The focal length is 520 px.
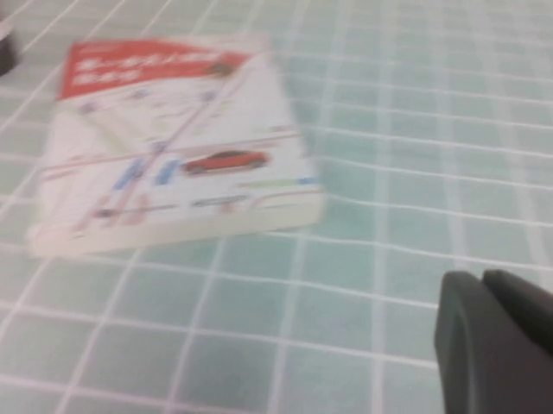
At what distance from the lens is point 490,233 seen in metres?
0.331

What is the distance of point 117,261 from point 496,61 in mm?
403

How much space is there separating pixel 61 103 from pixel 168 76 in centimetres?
8.7

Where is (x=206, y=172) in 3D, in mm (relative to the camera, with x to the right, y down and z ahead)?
(-42, -27, 342)

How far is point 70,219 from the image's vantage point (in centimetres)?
30.7

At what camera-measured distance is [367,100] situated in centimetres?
44.5

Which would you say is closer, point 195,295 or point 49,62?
point 195,295

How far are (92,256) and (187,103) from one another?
0.494 ft

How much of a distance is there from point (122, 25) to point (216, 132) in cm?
23.9

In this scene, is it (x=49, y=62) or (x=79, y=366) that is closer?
(x=79, y=366)

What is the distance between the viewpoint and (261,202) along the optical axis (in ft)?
1.052

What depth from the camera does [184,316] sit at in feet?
0.914

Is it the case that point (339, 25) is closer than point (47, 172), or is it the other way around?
point (47, 172)

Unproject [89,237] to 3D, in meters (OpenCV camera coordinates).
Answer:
(-0.104, 0.014, 0.302)

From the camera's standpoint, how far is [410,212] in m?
0.344

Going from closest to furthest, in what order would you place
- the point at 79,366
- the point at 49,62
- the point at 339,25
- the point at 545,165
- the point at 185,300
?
the point at 79,366 → the point at 185,300 → the point at 545,165 → the point at 49,62 → the point at 339,25

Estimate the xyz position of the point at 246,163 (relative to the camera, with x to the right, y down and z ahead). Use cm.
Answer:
(-1.5, -3.3, 34.9)

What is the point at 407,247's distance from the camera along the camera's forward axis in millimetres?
320

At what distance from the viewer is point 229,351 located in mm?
263

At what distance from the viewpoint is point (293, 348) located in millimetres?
265

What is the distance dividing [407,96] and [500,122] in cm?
7.8

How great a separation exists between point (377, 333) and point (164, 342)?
0.110 m

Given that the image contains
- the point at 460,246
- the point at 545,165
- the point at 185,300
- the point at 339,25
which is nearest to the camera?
the point at 185,300
